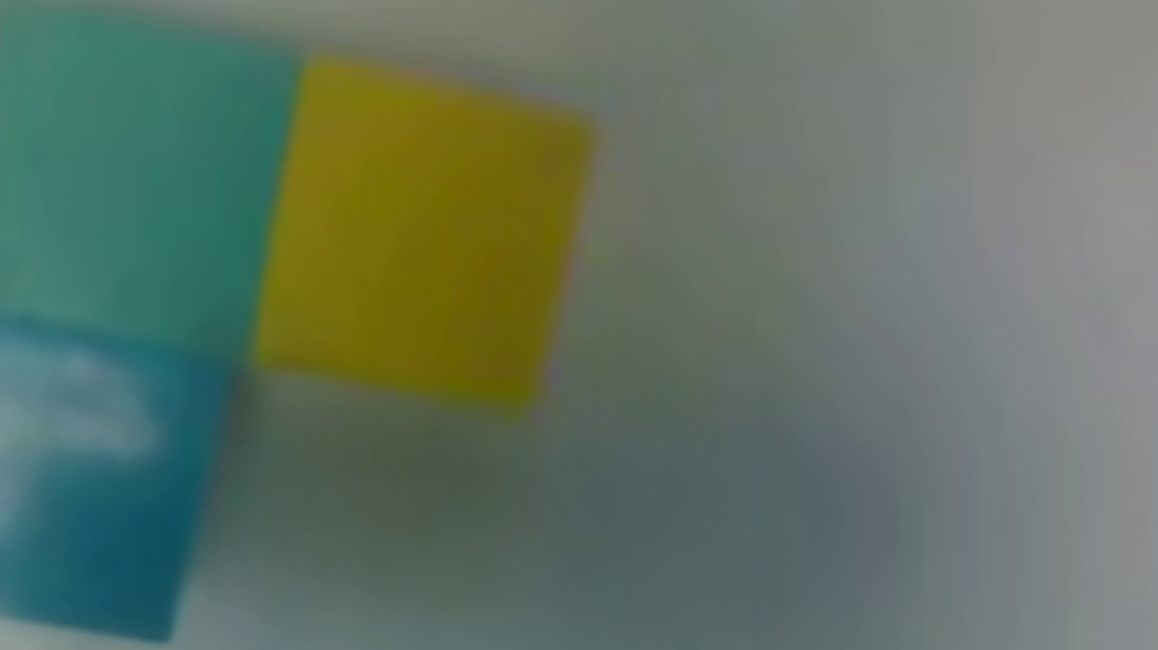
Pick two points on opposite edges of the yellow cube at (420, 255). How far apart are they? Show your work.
True size ≈ 4.3 cm
Opposite edges: (395, 388), (453, 84)
Size in the image = √((453 - 395)² + (388 - 84)²) = 309 px
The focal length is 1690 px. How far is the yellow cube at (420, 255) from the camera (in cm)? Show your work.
Depth = focal length · true size / size in the image = 1690 · 4.3 / 309 = 23.5 cm
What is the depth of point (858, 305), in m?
0.286
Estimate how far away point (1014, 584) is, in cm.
29.8
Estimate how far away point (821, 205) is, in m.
0.282
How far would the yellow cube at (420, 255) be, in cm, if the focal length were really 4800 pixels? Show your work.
Depth = focal length · true size / size in the image = 4800 · 4.3 / 309 = 66.8 cm
